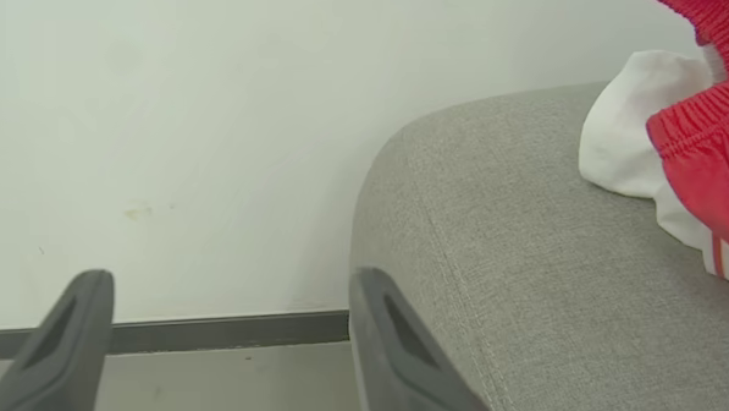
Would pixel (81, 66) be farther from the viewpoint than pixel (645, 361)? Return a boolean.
true
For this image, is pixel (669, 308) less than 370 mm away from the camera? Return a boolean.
true
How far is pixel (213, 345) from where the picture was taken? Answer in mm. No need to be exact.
about 738 mm
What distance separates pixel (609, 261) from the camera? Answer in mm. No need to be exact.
about 310 mm
